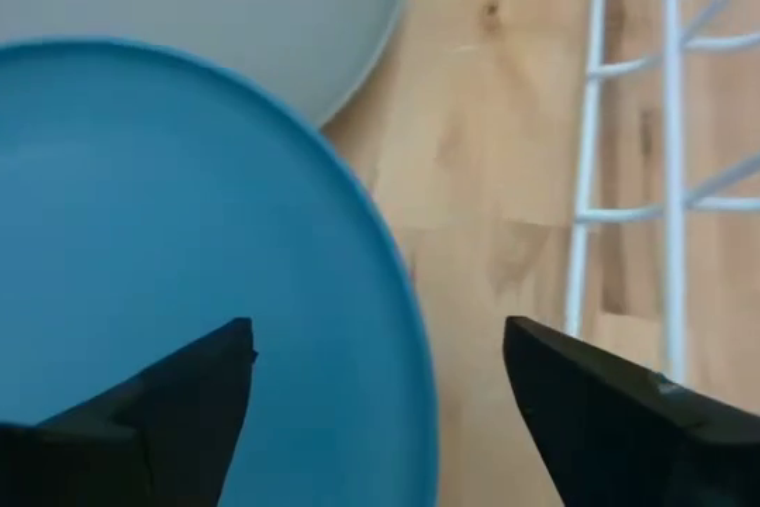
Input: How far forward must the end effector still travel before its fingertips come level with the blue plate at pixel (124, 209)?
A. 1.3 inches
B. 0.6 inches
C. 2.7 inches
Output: C. 2.7 inches
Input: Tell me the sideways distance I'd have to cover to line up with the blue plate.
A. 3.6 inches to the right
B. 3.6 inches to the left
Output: B. 3.6 inches to the left
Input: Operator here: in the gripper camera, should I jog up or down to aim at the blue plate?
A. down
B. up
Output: B. up
